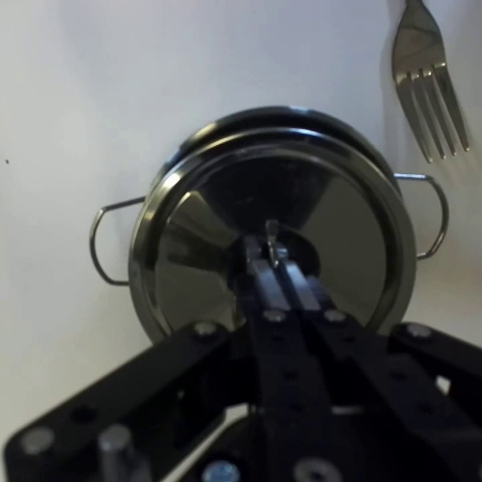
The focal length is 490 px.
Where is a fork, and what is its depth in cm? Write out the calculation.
Pixel: (426, 74)
Endpoints: (395, 88), (448, 73)
Apparent span = √((448 − 395)² + (88 − 73)²) = 55 px
True span ≈ 2.4 cm
Distance = focal length × true span ÷ apparent span = 490 × 2.4 ÷ 55 = 21.4 cm
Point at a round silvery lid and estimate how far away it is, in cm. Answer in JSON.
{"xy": [349, 248], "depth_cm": 18.2}
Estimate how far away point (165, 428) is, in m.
0.10
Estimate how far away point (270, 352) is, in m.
0.11
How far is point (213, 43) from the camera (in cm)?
22.3
